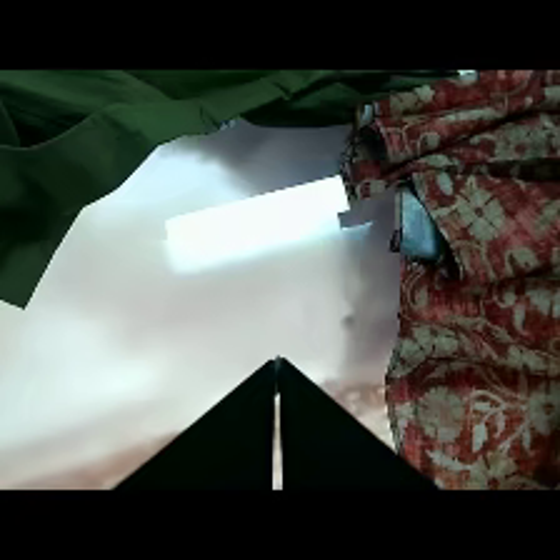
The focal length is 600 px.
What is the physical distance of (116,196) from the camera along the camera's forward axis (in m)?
0.492

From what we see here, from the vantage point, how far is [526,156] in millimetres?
529

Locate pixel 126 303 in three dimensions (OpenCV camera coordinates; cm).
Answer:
(-10.6, 1.1, 47.3)

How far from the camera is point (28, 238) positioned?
46.9cm

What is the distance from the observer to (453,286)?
1.700 ft

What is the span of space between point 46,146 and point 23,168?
1.03 inches

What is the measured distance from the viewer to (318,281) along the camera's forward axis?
49.4cm

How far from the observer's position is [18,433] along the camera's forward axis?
44.0 centimetres

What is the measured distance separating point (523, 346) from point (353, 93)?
263mm

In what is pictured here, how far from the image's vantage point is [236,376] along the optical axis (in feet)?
1.531

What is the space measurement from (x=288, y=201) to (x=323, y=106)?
0.096 metres

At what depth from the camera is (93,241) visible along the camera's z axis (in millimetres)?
482

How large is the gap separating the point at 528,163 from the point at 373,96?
15.2 centimetres

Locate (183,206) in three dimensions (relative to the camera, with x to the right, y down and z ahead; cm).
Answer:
(-6.4, -6.9, 49.8)

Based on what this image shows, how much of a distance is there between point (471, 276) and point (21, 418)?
0.373 meters

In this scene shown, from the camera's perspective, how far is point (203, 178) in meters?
0.504

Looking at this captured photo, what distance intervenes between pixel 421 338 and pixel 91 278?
27.0 cm

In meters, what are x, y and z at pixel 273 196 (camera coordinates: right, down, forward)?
(0.010, -0.079, 0.508)
